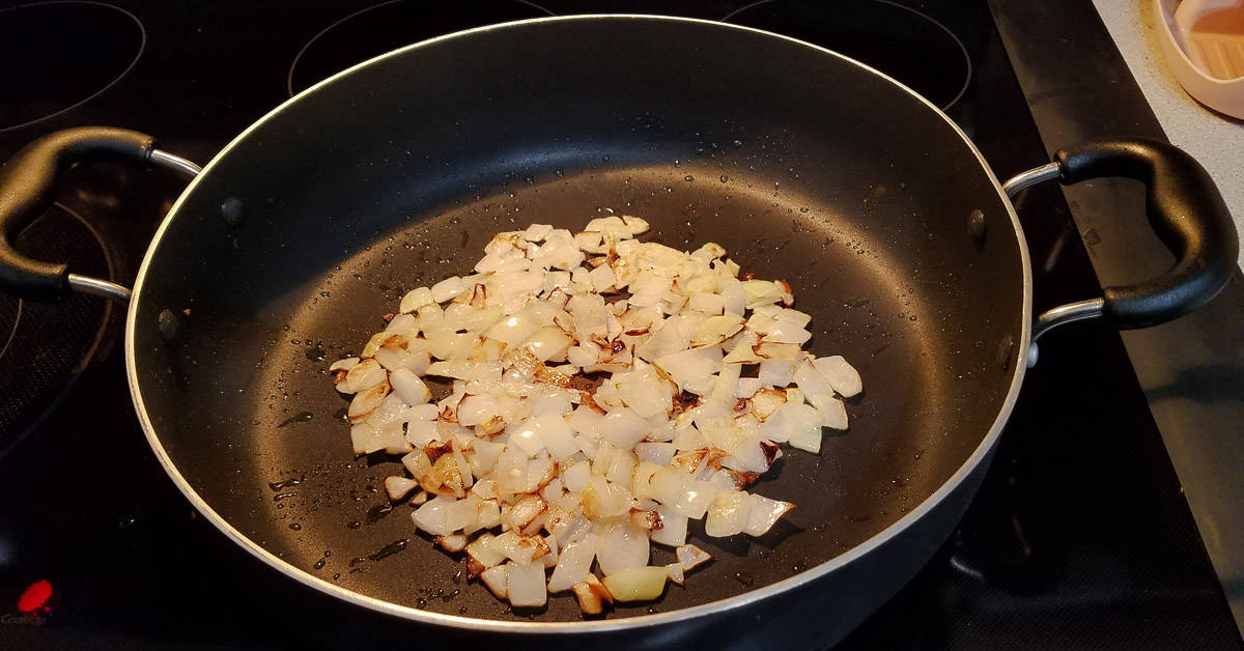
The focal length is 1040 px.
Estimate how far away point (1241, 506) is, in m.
0.41
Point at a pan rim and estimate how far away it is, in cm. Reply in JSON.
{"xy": [597, 624], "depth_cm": 32.6}
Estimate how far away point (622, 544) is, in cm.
41.8
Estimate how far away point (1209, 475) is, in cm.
42.2
